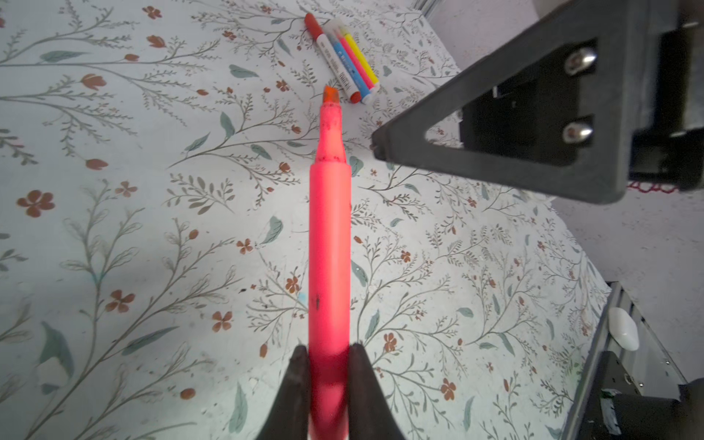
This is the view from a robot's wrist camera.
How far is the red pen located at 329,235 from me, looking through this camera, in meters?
~0.08 m
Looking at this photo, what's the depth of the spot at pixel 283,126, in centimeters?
~27 cm
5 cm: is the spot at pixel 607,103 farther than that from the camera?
yes
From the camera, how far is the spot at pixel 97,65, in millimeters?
~209 mm
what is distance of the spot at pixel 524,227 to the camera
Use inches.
~17 in
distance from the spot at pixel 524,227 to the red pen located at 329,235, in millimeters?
~478 mm
